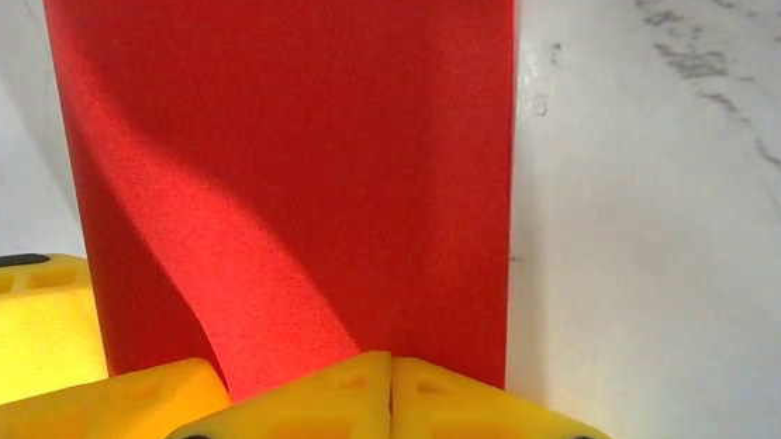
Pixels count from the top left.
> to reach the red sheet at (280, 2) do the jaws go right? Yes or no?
no
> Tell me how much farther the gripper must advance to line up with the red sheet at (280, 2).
around 20 millimeters
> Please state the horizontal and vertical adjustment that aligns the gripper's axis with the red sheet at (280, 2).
18 millimeters to the left, then 59 millimeters up
